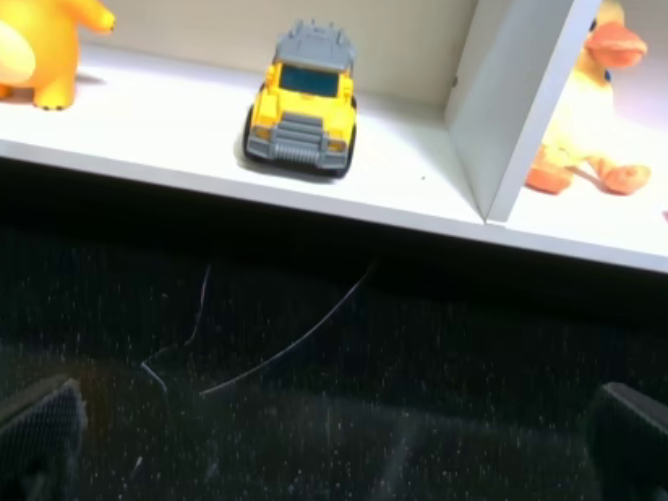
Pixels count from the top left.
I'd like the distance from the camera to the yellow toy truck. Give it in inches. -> 11in
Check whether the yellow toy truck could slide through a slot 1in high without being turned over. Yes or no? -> No
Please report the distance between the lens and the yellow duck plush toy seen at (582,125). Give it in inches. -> 13in
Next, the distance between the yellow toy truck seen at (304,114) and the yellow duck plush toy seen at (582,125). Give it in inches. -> 7in
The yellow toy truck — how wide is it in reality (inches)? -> 2in
